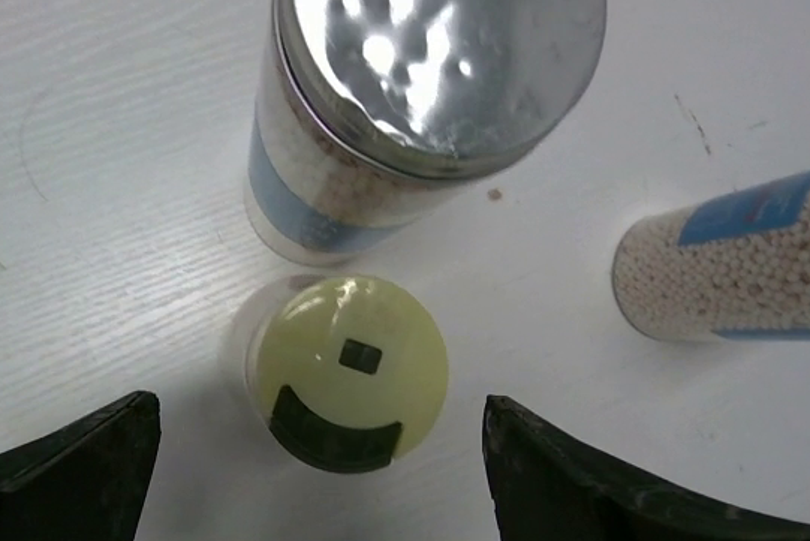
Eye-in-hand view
Do you know how far the fingertips are from the small jar at column 734, row 267? Roughly is fine.
16 cm
